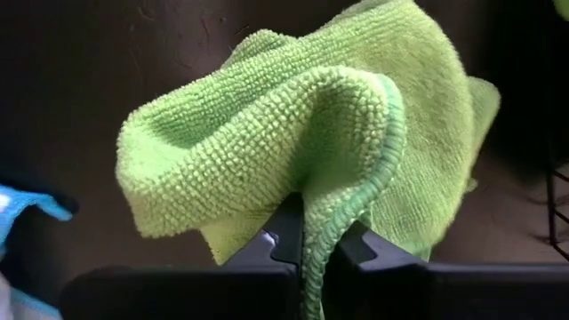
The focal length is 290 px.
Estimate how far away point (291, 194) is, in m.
0.102
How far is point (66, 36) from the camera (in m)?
0.151
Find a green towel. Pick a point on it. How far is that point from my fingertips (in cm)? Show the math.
Where the fingertips would meet: pixel (310, 207), depth ~ 10.9 cm
Green towel: pixel (356, 133), depth ~ 8.8 cm
Forward = object depth - fingertip depth = 8.8 - 10.9 = -2.1 cm
Right of the fingertips ~ 1.2 cm
Down from the fingertips ~ -2.6 cm
Total distance = sqrt(forward**2 + right**2 + down**2) = sqrt((-2.1)**2 + 1.2**2 + (-2.6)**2) = 3.6 cm
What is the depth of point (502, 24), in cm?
15.9
